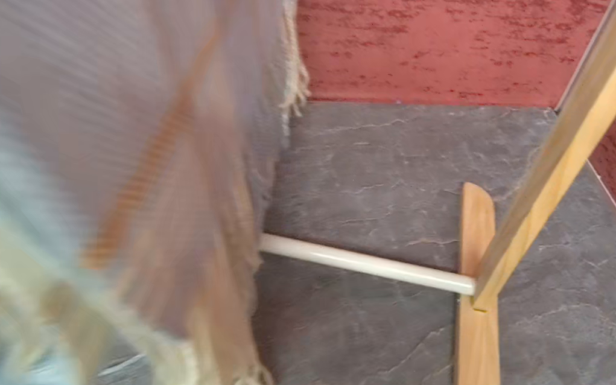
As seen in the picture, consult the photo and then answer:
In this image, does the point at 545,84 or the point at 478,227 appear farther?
the point at 545,84

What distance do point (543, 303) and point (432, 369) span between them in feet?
0.37

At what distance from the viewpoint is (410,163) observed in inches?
16.06

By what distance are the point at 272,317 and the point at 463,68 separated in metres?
0.35

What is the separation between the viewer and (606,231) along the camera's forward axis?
0.35m

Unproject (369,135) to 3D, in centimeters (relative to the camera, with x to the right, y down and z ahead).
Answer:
(6.9, -5.7, 43.4)

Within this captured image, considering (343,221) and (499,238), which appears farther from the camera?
(343,221)

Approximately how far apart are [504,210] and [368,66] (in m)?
0.22

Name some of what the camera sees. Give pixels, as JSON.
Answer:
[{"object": "blurred scarf", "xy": [27, 94]}]

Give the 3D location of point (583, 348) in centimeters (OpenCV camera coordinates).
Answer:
(21.5, 11.4, 28.2)

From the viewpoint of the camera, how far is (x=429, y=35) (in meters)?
0.44

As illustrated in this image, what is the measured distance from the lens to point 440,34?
0.44 meters

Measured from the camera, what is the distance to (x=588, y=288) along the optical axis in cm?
31.3

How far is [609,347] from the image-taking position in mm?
281

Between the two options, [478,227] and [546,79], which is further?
[546,79]

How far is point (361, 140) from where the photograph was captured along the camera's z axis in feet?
1.41

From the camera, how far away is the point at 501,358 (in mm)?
280

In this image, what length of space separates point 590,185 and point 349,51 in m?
0.30
